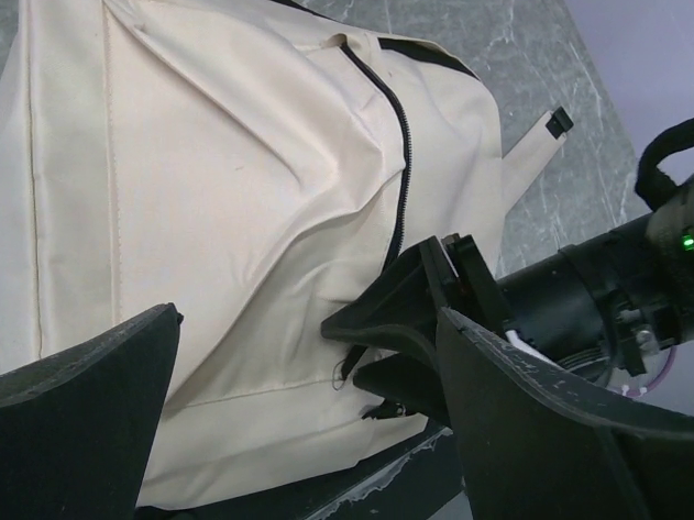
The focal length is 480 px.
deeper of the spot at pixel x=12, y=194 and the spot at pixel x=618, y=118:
The spot at pixel x=618, y=118.
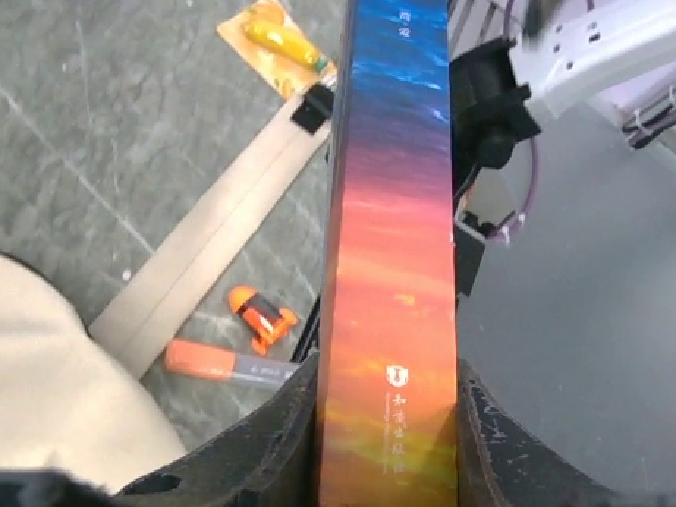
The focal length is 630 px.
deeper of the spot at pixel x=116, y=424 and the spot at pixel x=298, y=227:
The spot at pixel x=298, y=227.
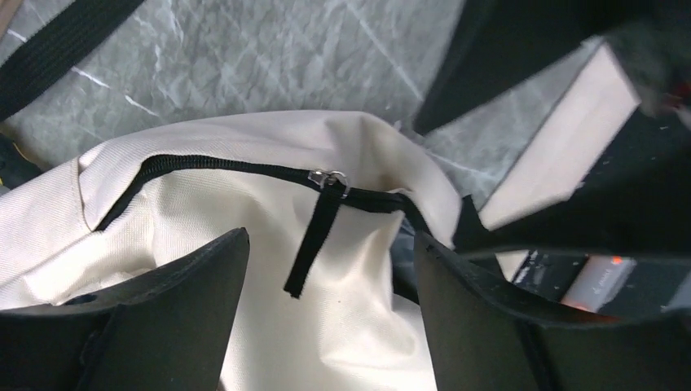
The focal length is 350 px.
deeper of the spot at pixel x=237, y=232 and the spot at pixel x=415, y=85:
The spot at pixel x=415, y=85.
